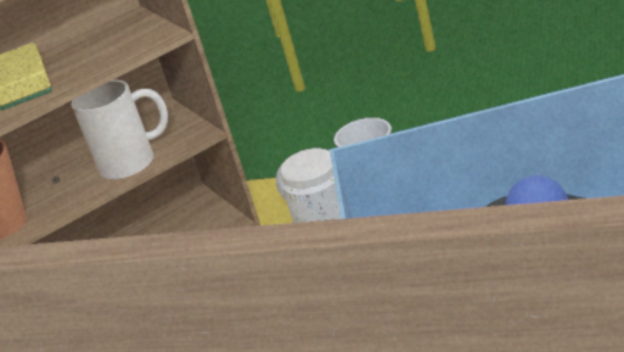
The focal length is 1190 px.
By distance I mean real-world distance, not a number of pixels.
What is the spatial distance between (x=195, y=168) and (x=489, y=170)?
48.4cm

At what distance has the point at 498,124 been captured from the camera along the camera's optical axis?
1.42 meters

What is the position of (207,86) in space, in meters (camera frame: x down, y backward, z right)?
(-0.114, -1.536, -0.135)

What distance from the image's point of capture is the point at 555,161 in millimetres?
1455

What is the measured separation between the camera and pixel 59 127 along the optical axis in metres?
1.61

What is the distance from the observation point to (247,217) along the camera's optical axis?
1655 millimetres

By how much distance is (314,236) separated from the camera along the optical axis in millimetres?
518

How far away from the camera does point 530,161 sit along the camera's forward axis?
145.2cm

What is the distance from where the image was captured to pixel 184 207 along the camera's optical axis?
5.638ft

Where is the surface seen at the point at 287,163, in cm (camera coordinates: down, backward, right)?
(-1.7, -154.3, -3.2)

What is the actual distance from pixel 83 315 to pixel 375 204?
0.93 m

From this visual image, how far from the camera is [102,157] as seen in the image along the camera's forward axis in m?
1.52

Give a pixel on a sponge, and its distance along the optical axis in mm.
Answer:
[17,76], 1435 mm
